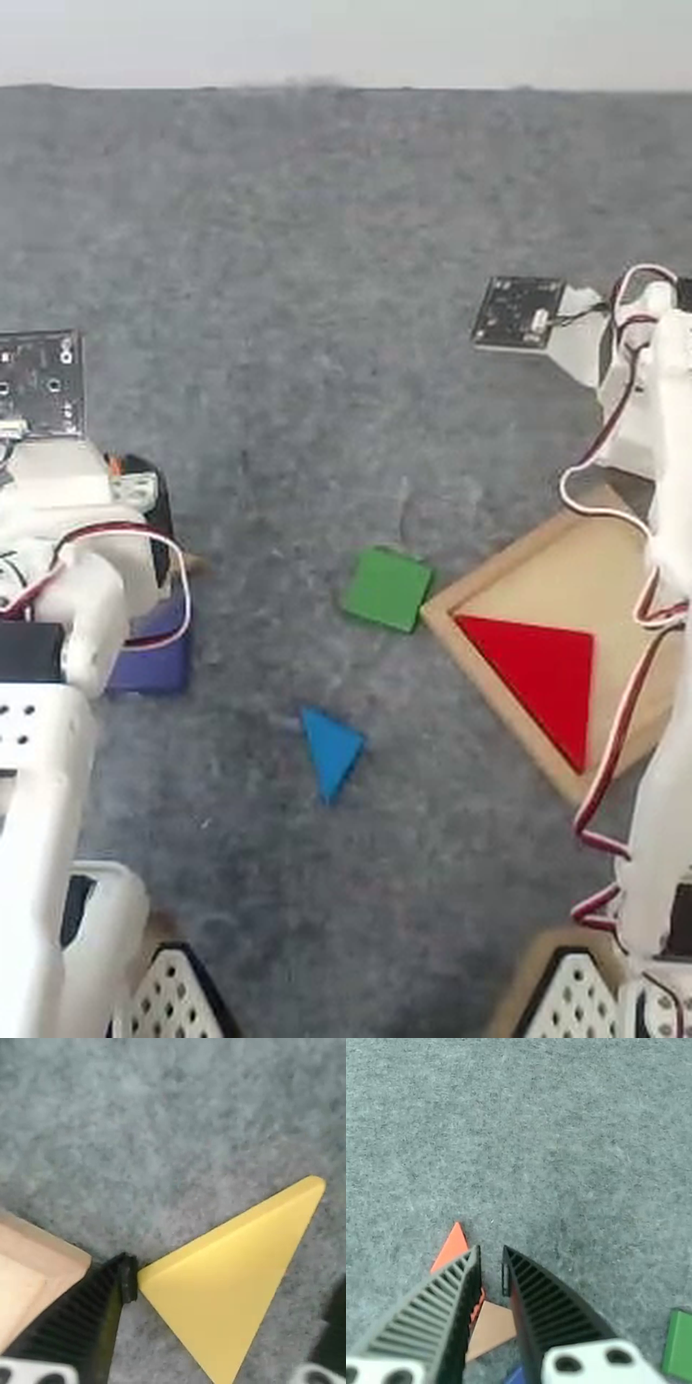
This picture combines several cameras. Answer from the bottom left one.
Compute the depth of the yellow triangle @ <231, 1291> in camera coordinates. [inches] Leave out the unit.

4.4

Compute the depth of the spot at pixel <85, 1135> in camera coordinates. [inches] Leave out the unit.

3.7

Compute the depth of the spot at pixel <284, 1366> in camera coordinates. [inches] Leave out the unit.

5.8

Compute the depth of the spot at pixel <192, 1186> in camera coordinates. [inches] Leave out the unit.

4.1

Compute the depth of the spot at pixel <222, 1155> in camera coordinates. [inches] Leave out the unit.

4.0

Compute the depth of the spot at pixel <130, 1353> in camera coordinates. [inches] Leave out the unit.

5.3

